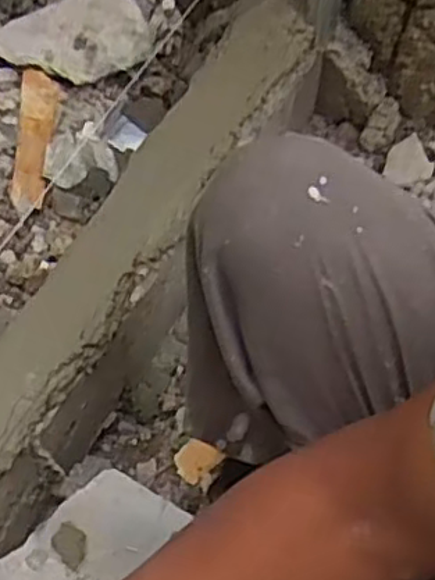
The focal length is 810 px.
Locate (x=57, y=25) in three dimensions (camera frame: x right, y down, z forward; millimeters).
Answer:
(-207, -334, 1070)

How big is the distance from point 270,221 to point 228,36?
62.4 centimetres

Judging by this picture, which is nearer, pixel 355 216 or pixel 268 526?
pixel 268 526

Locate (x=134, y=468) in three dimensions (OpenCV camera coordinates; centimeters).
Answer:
(-9.9, 21.1, 93.3)

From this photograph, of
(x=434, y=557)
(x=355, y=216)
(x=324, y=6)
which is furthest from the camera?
(x=324, y=6)

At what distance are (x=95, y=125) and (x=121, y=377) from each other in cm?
38.5

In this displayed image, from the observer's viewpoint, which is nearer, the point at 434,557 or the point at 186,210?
the point at 434,557

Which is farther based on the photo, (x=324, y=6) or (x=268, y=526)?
(x=324, y=6)

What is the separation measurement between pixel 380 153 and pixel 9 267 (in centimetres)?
50.2

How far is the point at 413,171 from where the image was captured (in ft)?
3.500

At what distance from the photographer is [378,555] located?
379 millimetres

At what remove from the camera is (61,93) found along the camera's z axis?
1088 millimetres

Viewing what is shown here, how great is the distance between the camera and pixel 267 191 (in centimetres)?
47.2

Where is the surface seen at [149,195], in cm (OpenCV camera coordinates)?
(-7.4, -9.9, 88.0)

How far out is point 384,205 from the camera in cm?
47.5

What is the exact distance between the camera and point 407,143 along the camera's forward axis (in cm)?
107.4

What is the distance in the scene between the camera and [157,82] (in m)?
1.135

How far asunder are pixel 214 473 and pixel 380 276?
444 millimetres

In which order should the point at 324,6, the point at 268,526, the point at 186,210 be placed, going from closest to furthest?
the point at 268,526 < the point at 186,210 < the point at 324,6

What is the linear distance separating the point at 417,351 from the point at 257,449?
237 millimetres

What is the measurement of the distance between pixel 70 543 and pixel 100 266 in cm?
28.9

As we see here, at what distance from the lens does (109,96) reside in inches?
44.43

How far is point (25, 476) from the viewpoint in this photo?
78.5 cm
